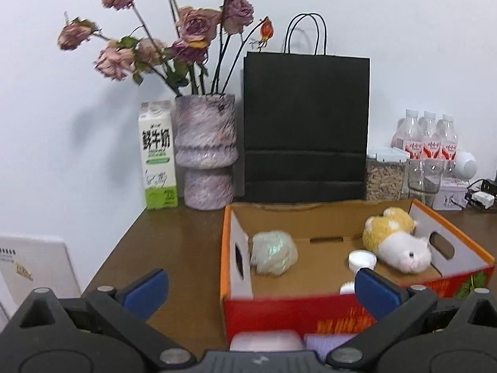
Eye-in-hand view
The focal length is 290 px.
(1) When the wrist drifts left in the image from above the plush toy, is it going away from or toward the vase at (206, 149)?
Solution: toward
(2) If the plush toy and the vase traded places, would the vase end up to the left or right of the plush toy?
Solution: right
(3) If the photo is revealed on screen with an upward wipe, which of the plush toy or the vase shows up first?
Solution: the plush toy
